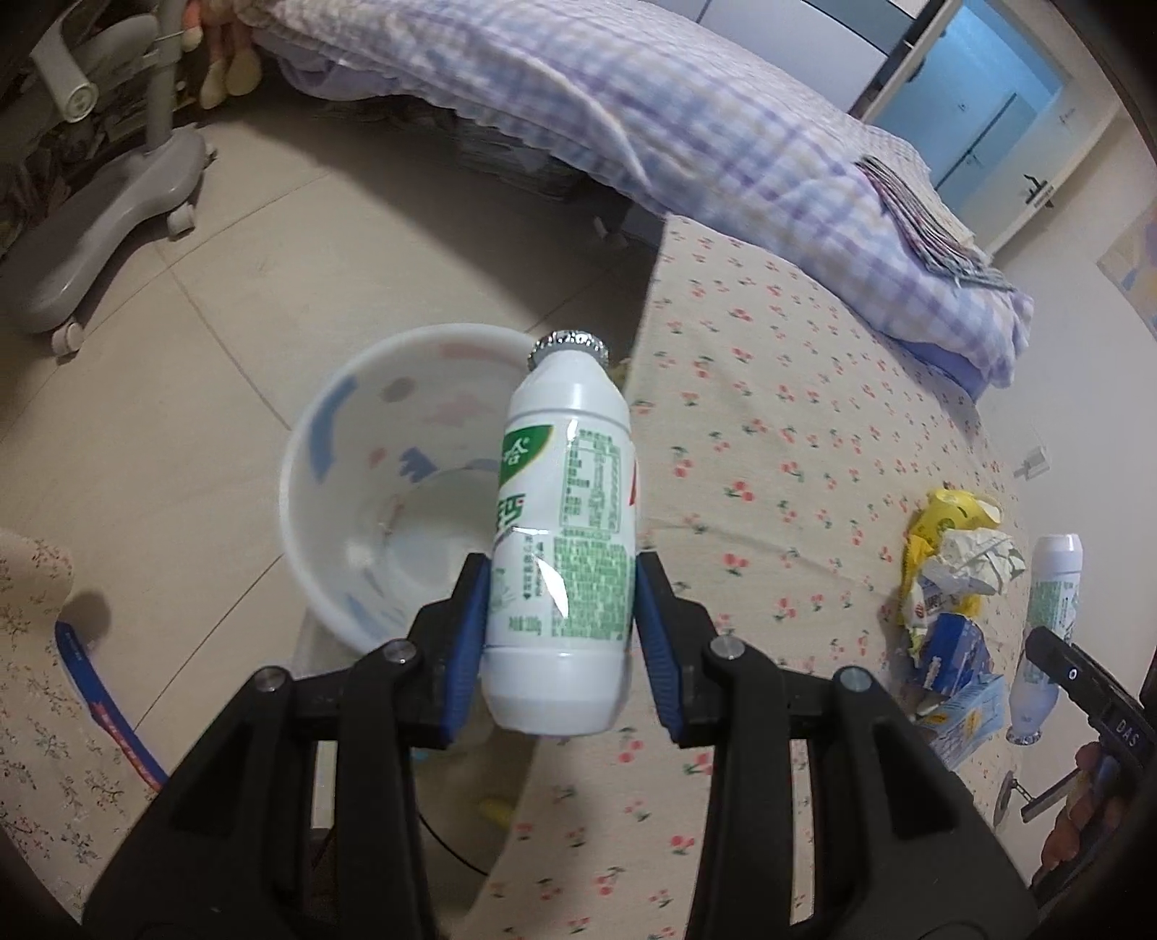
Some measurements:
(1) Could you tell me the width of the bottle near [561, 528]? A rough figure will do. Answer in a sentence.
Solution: My estimate is 37 mm.
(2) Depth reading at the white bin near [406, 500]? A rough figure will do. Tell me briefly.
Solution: Somewhere near 370 mm.
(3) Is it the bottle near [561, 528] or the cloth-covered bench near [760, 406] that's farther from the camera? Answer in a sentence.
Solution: It would be the cloth-covered bench.
